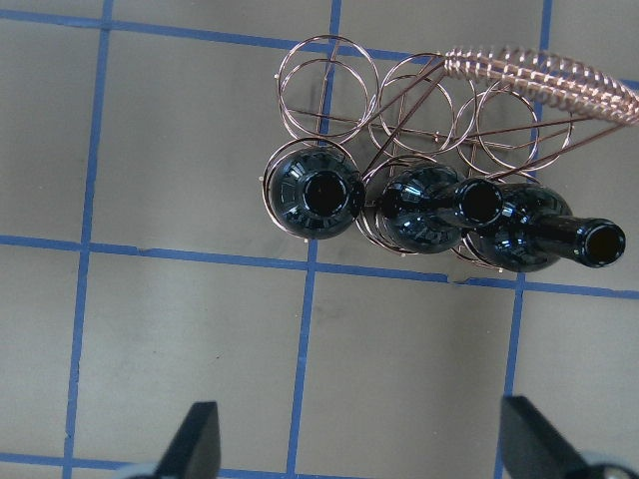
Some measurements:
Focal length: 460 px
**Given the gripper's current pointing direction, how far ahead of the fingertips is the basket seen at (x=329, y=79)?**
about 0.363 m

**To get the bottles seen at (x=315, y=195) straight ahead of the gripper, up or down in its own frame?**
up

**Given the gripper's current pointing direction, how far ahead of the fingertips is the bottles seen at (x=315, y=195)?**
about 0.101 m

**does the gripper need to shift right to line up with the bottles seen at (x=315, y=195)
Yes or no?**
no

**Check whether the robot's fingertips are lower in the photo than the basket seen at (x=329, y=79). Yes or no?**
yes

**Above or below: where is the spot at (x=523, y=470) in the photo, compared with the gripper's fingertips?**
below

